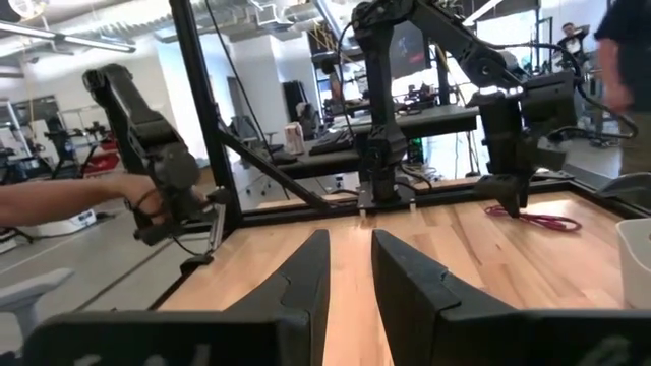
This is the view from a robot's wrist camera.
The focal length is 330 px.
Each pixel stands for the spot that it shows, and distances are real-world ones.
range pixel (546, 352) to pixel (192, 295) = 0.553 m
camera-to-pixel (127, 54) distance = 4.793 m
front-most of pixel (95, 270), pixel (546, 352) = pixel (546, 352)
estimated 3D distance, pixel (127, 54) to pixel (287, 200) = 5.190 m
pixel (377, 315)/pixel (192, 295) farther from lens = pixel (192, 295)
